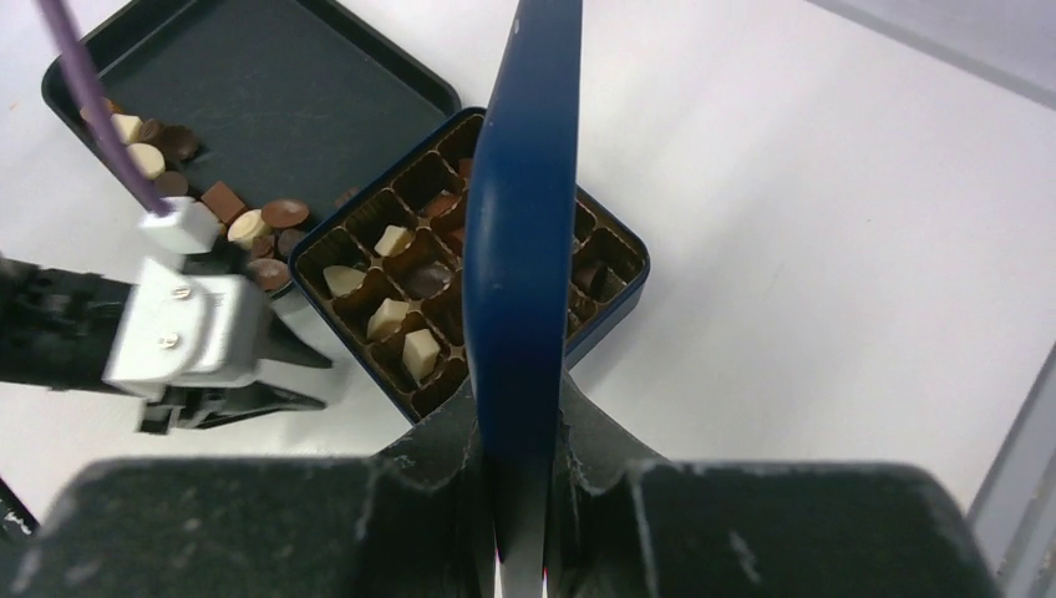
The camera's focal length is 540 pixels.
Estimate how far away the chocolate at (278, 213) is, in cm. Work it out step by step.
True size ≈ 3.6 cm
Edges: (262, 213), (308, 213)
Size in the image = 308 - 262 = 46 px
Distance from the camera = focal length × true size / size in the image = 540 × 3.6 / 46 = 42.3 cm
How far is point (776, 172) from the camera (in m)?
0.42
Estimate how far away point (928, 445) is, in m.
0.35
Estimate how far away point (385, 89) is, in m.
0.47
